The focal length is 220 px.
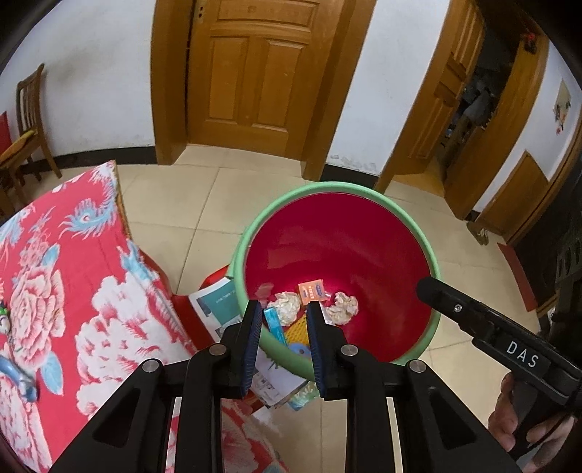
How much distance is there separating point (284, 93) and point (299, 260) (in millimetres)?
1113

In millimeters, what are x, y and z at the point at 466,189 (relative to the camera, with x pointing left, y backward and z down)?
(-1478, -1349, -488)

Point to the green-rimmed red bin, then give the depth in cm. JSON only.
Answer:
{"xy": [327, 189], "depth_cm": 29.3}

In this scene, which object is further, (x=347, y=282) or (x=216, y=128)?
(x=216, y=128)

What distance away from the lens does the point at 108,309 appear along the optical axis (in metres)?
0.136

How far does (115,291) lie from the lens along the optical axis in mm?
147

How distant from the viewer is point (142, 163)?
3.679 feet

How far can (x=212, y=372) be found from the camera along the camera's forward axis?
6.5cm

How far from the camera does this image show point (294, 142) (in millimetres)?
1296

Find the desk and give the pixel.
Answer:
(54, 276)

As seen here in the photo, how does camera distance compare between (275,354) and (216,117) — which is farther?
(216,117)

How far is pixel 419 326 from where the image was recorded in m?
0.217

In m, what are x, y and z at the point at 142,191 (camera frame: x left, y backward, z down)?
(0.759, -0.991, -0.305)

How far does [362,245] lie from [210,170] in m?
1.082

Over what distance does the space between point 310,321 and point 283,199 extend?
0.199m

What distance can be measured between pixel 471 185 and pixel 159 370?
2033mm

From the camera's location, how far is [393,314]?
312mm

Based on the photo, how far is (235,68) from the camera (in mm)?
933

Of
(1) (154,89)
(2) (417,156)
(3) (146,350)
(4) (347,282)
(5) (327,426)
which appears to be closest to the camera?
(3) (146,350)
